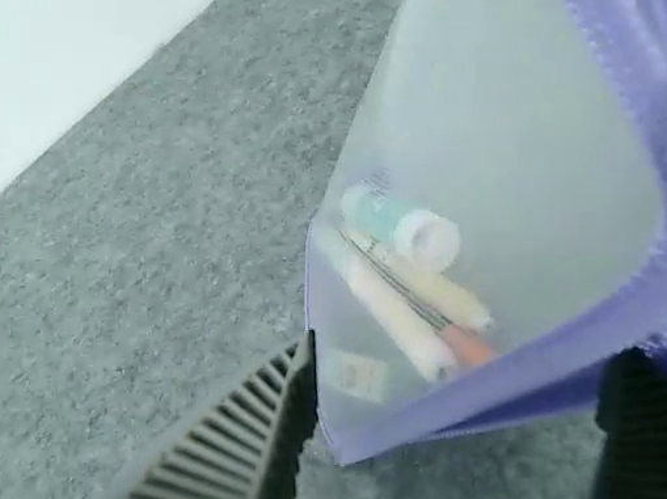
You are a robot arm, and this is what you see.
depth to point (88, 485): 29 cm
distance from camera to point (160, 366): 32 cm
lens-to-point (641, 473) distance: 9 cm
